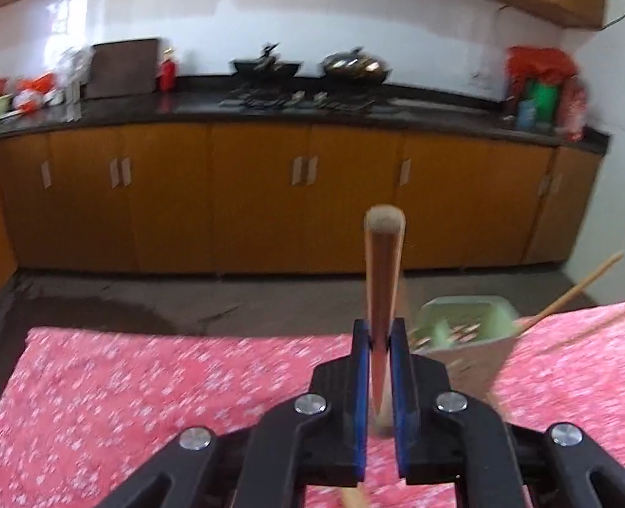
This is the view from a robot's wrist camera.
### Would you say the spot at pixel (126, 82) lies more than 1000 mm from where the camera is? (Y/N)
Y.

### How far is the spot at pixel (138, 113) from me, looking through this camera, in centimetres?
Approximately 127.6 cm.

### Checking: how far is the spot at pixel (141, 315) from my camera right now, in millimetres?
Maybe 1446 mm.

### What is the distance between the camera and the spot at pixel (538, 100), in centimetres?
165.7 cm.

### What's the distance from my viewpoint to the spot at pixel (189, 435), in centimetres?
Around 7.1 cm.

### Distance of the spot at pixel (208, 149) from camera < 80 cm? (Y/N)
N.

